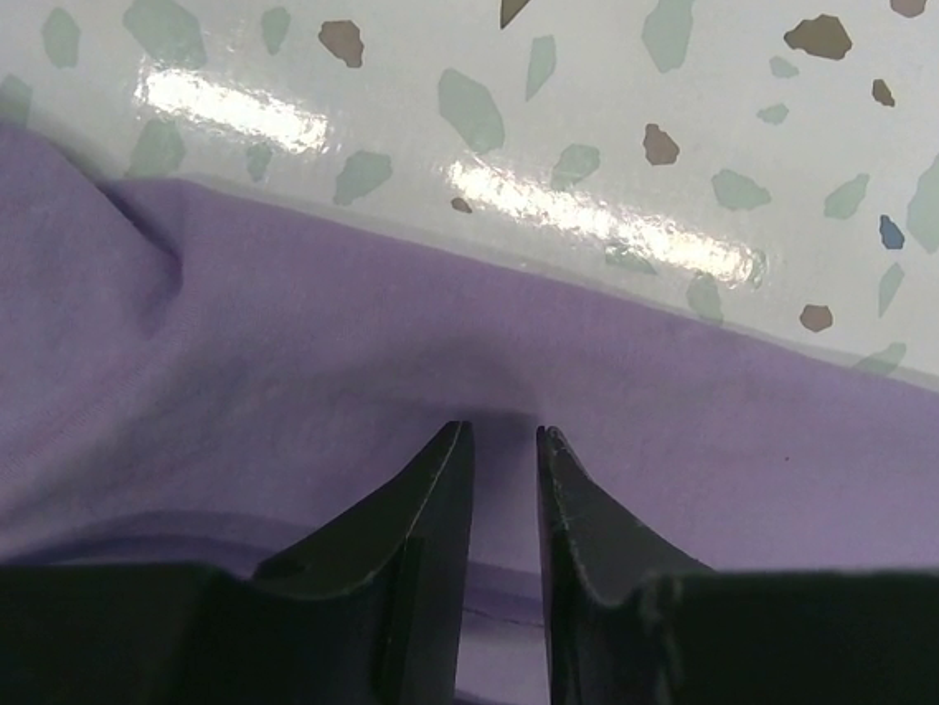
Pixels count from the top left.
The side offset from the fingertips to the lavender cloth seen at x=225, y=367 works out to 60 millimeters to the left.
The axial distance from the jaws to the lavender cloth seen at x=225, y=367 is 7 millimeters.
